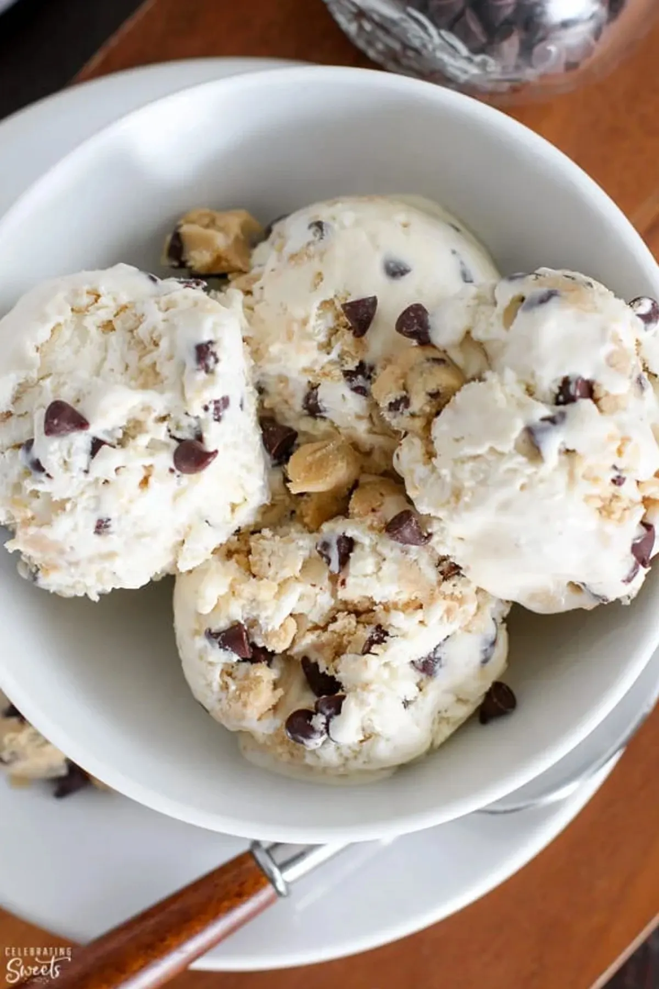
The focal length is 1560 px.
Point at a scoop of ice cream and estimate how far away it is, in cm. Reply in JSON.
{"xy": [341, 637], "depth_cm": 26.5}
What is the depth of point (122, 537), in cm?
25.3
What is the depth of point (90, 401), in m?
0.24
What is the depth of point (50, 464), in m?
0.24
